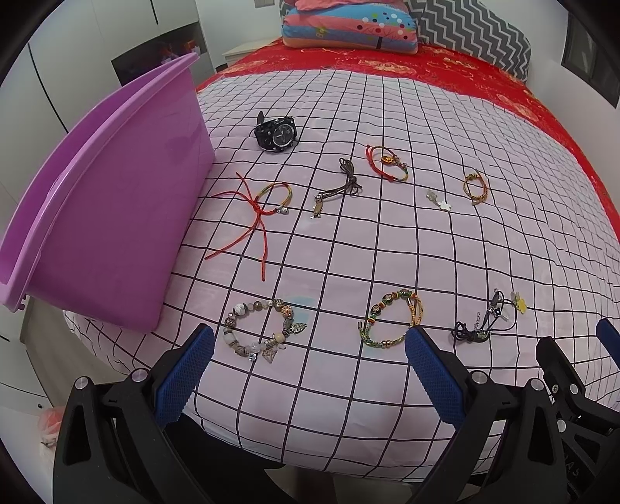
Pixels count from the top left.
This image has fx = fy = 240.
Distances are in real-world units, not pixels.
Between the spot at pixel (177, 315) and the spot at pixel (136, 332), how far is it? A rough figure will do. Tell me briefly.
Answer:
7 cm or so.
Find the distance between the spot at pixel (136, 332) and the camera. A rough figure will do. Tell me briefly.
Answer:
Maybe 22 cm.
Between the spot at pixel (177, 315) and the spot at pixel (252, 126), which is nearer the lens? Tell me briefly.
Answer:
The spot at pixel (177, 315), I think.
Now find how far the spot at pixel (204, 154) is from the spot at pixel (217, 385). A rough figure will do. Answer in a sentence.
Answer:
I'd say 30 cm.
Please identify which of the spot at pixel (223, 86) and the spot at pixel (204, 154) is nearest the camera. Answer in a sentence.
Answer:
The spot at pixel (204, 154) is closer.
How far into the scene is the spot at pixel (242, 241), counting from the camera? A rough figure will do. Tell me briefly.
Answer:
Depth: 26 cm.
